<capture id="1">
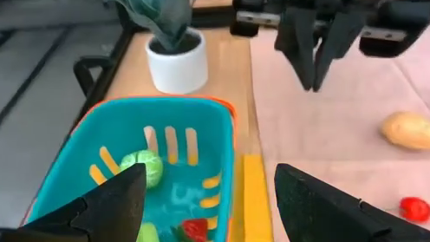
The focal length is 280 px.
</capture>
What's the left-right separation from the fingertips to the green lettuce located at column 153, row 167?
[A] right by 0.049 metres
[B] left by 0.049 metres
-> B
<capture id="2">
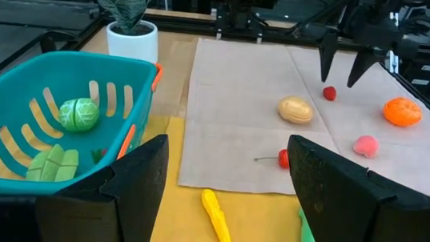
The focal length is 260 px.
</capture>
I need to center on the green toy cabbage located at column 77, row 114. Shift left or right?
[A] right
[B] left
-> B
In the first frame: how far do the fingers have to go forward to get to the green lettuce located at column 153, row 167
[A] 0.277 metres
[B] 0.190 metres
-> B
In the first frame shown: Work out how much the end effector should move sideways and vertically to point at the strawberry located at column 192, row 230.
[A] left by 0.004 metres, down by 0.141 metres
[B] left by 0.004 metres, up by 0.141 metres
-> A
